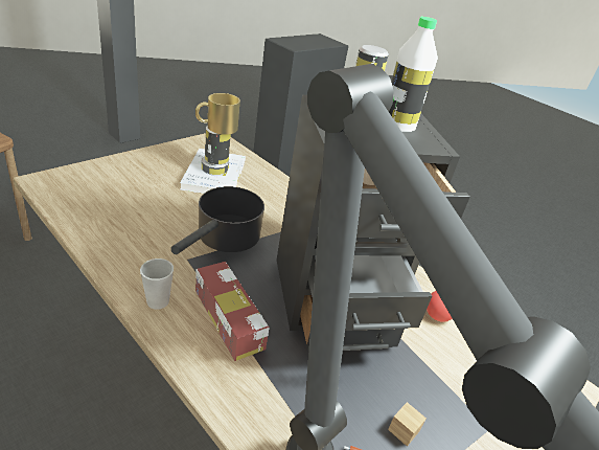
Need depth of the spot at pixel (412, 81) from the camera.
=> Measured from the camera, the spot at pixel (412, 81) is 0.83 meters away.
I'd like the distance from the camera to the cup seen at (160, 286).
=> Relative to the camera, the cup seen at (160, 286) sits at a depth of 0.98 meters.
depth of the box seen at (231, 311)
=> In this image, the depth of the box seen at (231, 311) is roughly 0.96 meters.
